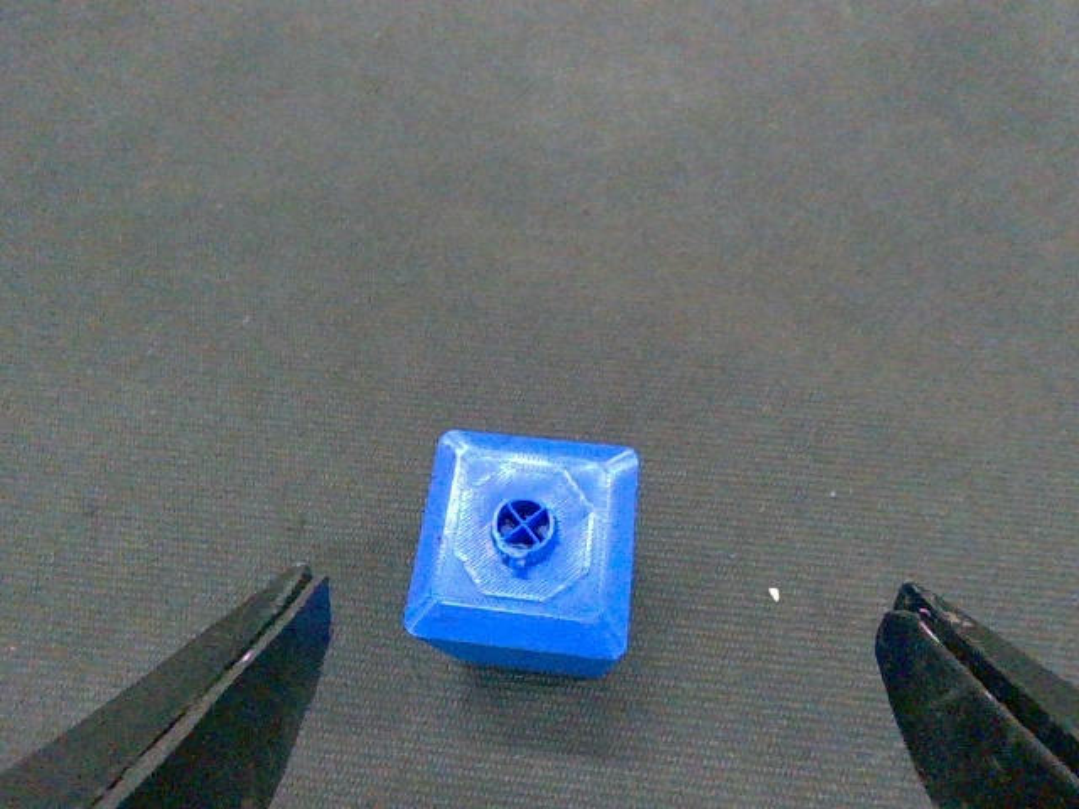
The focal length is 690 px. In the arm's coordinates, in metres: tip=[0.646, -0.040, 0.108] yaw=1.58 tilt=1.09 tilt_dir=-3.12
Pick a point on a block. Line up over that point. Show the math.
Block: pixel (526, 553)
Where the gripper would land: (606, 635)
Error right in the image ≈ -0.015 m
Error up in the image ≈ 0.015 m
Image right, in the arm's axes = (cos(yaw), sin(yaw)) = (cos(1.58), sin(1.58)) = (-0.009, 1.000)
Image up, in the arm's axes = (-sin(yaw), cos(yaw)) = (-1.000, -0.009)
Move = error right * image right + error up * image up = -0.015 * (-0.009, 1.000) + 0.015 * (-1.000, -0.009) = (-0.015, -0.015) m
Target = tip + move = (0.646, -0.040) + (-0.015, -0.015) = (0.631, -0.055) m
Distance to move = sqrt((-0.015)^2 + (-0.015)^2) = 0.021 m
Lined up before the move (within 0.02 m)? 0.021 >= 0.02, so no
